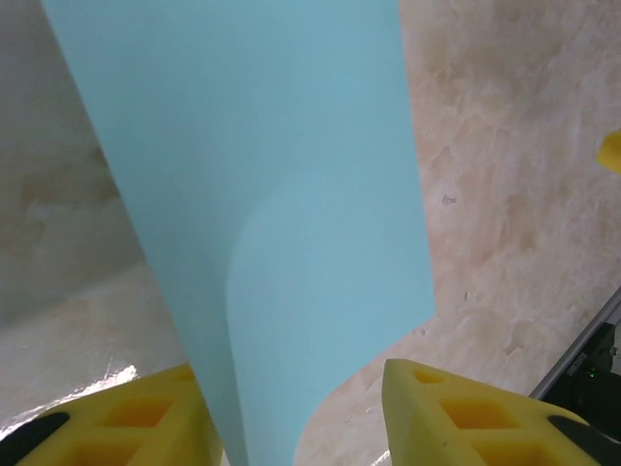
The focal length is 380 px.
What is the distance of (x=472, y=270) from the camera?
25.1 cm

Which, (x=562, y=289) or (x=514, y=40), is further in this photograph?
(x=562, y=289)

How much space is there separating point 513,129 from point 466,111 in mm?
60

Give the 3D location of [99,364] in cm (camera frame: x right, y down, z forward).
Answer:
(-6.6, 4.1, 12.2)

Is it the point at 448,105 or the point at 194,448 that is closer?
the point at 194,448

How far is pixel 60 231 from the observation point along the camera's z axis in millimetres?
109

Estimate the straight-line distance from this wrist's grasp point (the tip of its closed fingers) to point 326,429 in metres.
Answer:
0.12

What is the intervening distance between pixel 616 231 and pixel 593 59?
0.710ft

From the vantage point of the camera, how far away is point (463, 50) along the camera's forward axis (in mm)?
210

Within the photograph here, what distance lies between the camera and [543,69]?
0.883 feet

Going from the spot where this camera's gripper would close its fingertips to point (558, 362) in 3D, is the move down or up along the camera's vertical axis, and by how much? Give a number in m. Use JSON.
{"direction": "down", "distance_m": 0.093}

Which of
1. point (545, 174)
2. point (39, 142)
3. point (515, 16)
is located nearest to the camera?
point (39, 142)

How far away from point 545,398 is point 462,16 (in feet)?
1.16

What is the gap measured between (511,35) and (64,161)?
0.853 feet

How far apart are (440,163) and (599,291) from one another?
13.78 inches

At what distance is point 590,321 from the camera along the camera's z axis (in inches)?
16.75

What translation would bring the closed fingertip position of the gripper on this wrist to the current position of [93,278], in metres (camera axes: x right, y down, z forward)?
(-0.066, -0.021, 0.023)

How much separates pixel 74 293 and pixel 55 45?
2.76 inches

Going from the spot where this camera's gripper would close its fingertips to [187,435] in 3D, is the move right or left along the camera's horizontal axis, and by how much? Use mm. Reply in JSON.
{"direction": "left", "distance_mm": 20}

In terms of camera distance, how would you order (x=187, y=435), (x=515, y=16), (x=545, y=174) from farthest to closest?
(x=545, y=174)
(x=515, y=16)
(x=187, y=435)

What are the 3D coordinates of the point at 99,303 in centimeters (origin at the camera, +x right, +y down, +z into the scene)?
(-6.4, 2.1, 11.9)

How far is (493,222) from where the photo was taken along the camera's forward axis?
25.9cm

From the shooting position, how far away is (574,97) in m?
0.31

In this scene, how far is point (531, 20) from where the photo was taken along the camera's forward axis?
249 mm

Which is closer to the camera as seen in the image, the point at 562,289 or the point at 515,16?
the point at 515,16

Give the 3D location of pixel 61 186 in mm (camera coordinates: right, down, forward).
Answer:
(-69, -14, 108)

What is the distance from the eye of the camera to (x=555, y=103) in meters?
0.29
